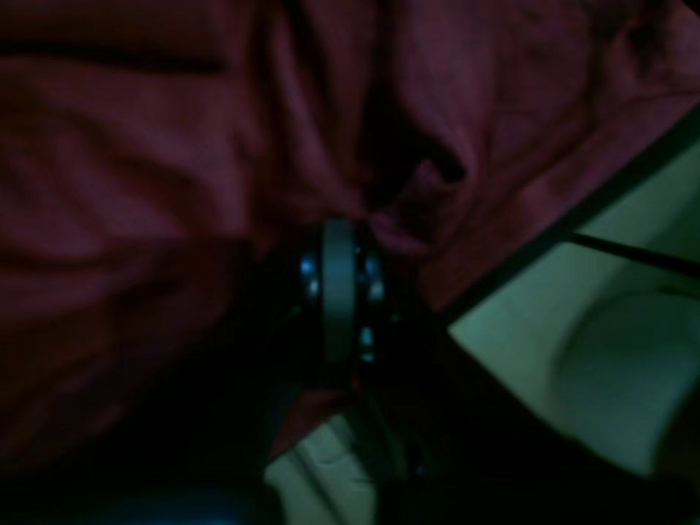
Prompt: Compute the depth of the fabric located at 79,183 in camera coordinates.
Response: Close to 10.5 cm.

